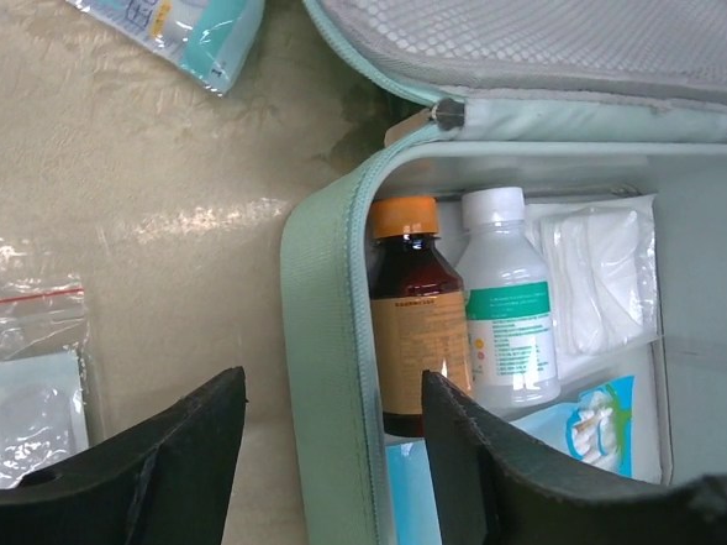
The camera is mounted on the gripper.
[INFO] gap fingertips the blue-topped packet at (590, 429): 190 mm
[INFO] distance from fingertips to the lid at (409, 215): 84 mm
